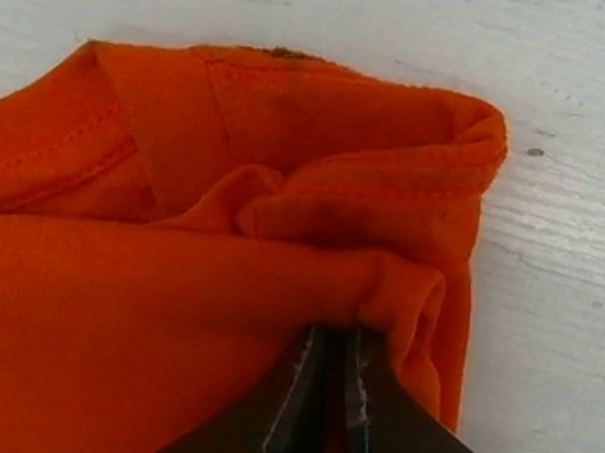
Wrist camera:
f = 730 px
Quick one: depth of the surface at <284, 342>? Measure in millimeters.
About 143 mm

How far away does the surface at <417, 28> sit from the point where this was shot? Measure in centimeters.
About 15.3 cm

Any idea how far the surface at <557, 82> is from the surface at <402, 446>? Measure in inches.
About 3.7 in

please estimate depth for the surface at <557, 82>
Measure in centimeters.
About 14.9 cm

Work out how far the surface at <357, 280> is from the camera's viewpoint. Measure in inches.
About 5.5 in

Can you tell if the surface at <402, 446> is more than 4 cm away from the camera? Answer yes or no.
Yes

